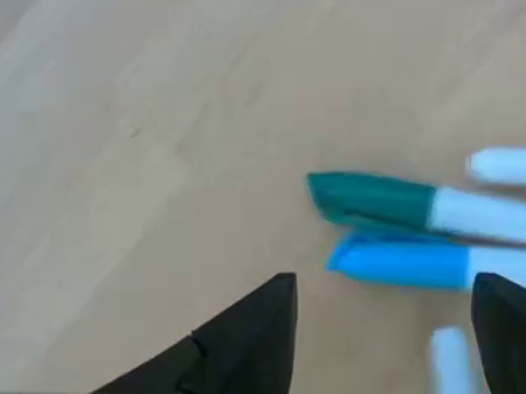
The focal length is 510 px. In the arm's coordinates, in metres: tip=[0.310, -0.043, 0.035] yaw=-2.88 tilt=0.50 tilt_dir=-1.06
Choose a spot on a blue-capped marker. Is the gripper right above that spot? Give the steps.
Blue-capped marker: pixel (398, 261)
Where the gripper would land: (377, 289)
Gap right in the image ≈ 0.006 m
Gap up in the image ≈ 0.008 m
Image right, in the arm's axes = (cos(yaw), sin(yaw)) = (cos(-2.88), sin(-2.88)) = (-0.966, -0.259)
Image up, in the arm's axes = (-sin(yaw), cos(yaw)) = (0.259, -0.966)
Move = gap right * image right + gap up * image up = 0.006 * (-0.966, -0.259) + 0.008 * (0.259, -0.966) = (-0.004, -0.009) m
New position = tip + move = (0.310, -0.043) + (-0.004, -0.009) = (0.306, -0.052) m
Length of the move = sqrt((-0.004)^2 + (-0.009)^2) = 0.010 m
Lined up (within 0.02 m)? 0.010 < 0.02, so yes
